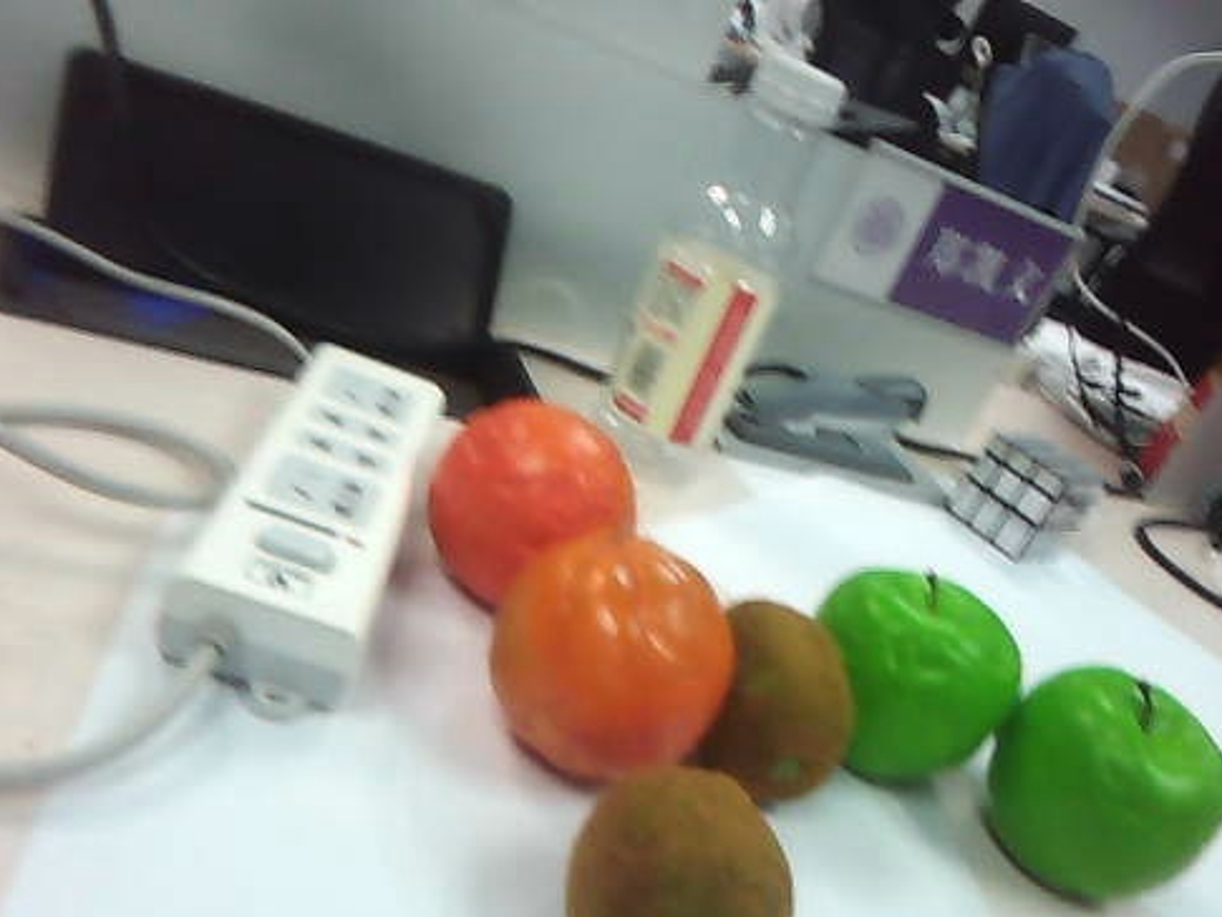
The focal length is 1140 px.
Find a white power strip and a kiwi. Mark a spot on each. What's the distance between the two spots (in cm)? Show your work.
White power strip: at (280, 580), depth ≈ 33.2 cm
Kiwi: at (679, 905), depth ≈ 26.9 cm
Difference in the image plane ≈ 13.7 cm
Depth difference = 33.2 - 26.9 = 6.3 cm
Distance = √(difference in the image plane² + depth difference²) = √(13.7² + 6.3²) = 15.1 cm
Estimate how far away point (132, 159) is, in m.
0.55
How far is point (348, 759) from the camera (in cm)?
33.4
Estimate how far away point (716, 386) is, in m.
0.57
